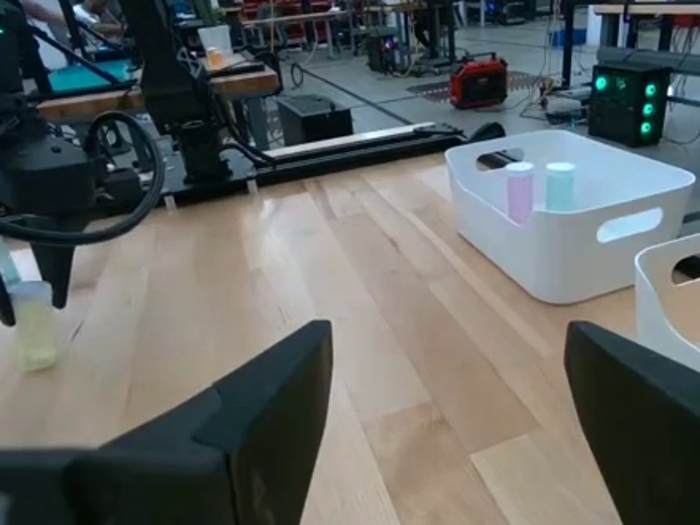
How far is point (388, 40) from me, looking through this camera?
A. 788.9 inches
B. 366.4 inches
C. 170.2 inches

C

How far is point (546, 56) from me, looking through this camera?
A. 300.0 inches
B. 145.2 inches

B

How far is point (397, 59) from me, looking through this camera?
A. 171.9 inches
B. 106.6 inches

A

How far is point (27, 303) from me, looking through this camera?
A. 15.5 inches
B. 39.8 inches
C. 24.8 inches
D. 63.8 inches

A

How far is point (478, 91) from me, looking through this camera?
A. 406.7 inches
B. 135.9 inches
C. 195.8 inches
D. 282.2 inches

B

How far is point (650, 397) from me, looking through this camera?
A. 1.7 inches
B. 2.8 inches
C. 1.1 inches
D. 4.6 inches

B

